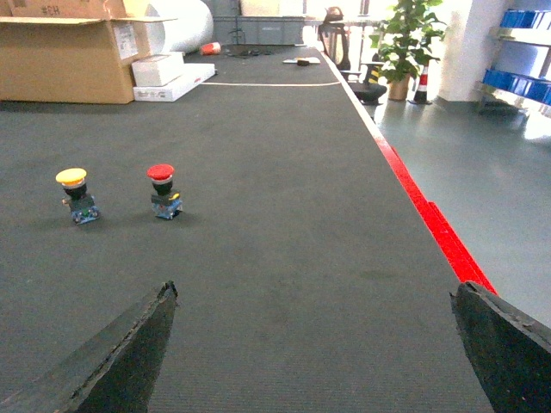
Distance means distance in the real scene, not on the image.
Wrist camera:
* **the spot at 289,379 / the spot at 275,329 distance:** 0.06 m
* **distant one of the spot at 24,344, the spot at 106,365:** the spot at 24,344
* **camera-to-spot at 275,329 distance:** 0.36 m
* **distance to the spot at 364,169 minus distance to the spot at 400,200:** 0.11 m
* **Euclidean distance the spot at 24,344 to the spot at 364,169:** 0.62 m
* **the spot at 27,348 depth:** 0.34 m
